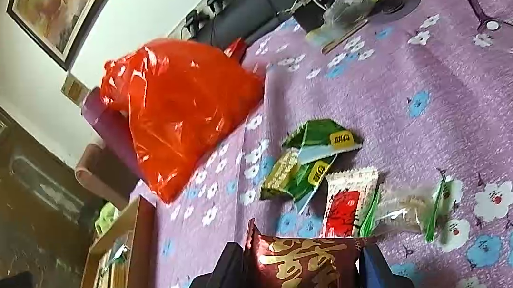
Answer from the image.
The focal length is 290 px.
| the green snack packet @ (321, 138) measured width (cm) | 3.3 |
| the green snack packet @ (321, 138) long side (cm) | 5.3 |
| est. distance the cardboard box @ (138, 235) to the green snack packet @ (321, 138) (cm) | 31.3 |
